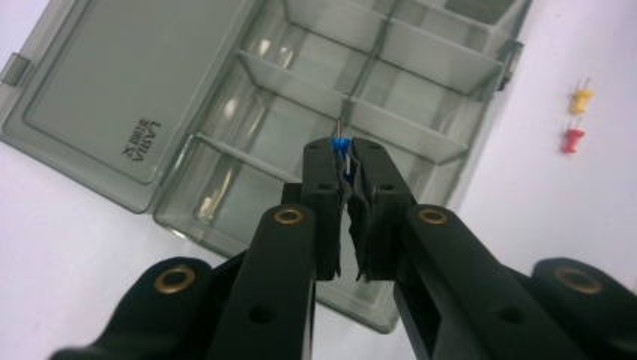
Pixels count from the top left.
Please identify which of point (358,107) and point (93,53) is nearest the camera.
Point (358,107).
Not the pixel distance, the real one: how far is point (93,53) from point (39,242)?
About 12.6 cm.
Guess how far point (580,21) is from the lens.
About 20.9 cm.
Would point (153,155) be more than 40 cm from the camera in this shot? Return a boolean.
False
